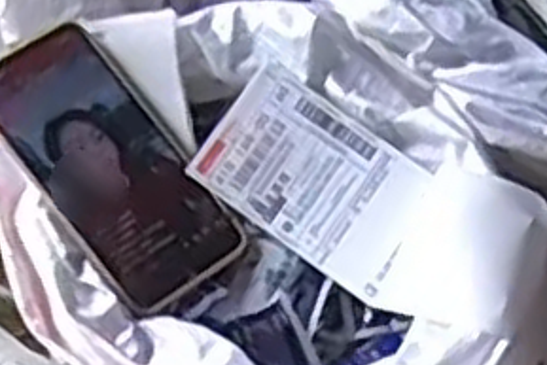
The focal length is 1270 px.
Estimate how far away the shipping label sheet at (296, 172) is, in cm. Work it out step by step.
Endpoints: (195, 156), (412, 312)
Real size ~ 14.4 cm
Size in pixels = sqrt((412 - 195)**2 + (312 - 156)**2) = 267 px
Distance from the camera = focal length * real size / size in pixels = 1270 * 14.4 / 267 = 68.5 cm
